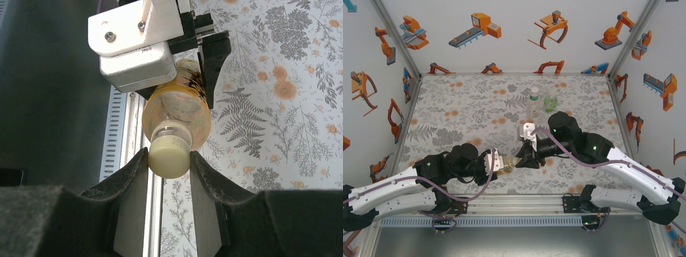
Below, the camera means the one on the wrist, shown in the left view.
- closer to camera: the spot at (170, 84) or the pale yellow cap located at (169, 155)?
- the pale yellow cap located at (169, 155)
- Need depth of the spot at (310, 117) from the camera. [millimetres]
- about 431 millimetres
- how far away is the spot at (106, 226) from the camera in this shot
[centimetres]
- about 5.6 centimetres
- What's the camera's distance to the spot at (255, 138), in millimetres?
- about 428 millimetres
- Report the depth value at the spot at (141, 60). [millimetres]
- about 116 millimetres
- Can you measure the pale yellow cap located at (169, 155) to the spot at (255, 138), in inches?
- about 13.4 inches
